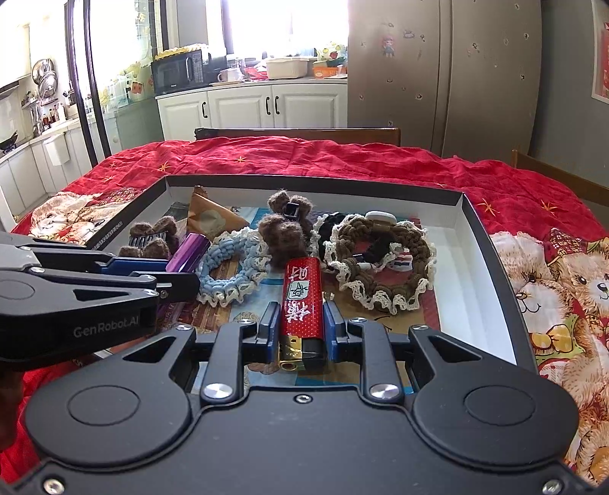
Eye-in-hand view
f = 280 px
Q: State how much farther from the camera point (282, 114) is than the box at (491, 259). (Unit: inches) Reply in plain English.
A: 55.2 in farther.
Q: State how much farther from the camera the purple lighter at (190, 251) is than the red lighter at (302, 297). (Unit: inches) Reply in plain English.
A: 1.5 in farther.
Q: State how much farther from the camera point (126, 167) is than point (429, 388). (Unit: inches) Reply in plain English.
A: 15.4 in farther.
